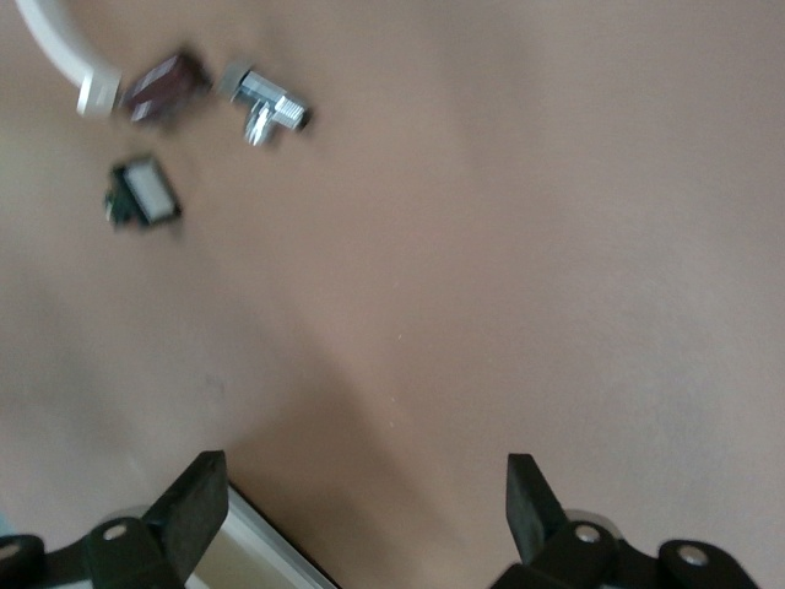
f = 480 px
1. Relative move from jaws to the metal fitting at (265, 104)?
left: 73 mm, up: 173 mm and forward: 151 mm
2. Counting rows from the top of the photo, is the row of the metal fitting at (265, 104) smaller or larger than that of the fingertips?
smaller
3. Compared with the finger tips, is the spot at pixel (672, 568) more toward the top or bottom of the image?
bottom
